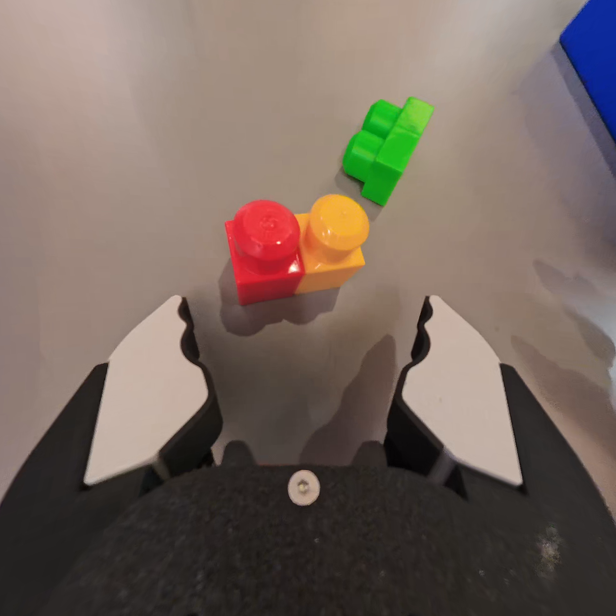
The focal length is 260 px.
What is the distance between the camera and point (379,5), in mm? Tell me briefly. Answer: Its depth is about 234 mm.
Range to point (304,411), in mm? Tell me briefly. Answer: 143 mm from the camera.
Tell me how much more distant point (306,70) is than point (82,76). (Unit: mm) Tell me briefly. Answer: Depth difference is 41 mm.
